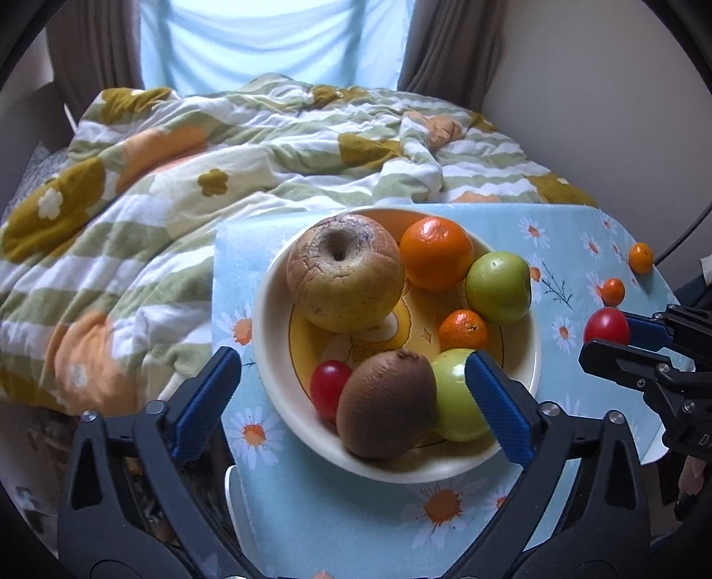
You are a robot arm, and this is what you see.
From the viewpoint of this shot, is the bowl @ x=267, y=339 under 90 mm away?
Answer:
No.
Estimate how far from the lens the bed @ x=187, y=178 is. (Unit: millimeters) Just the number.
Answer:
465
Estimate, in the real 3D scene, the distance from the bowl @ x=267, y=339 to the bed @ x=187, y=178. (Unit: millimeters) Just the number.
Answer:
489
Along the viewing direction, how far away is the spot at x=398, y=368 (millimeters)? Just the number.
Answer:
114
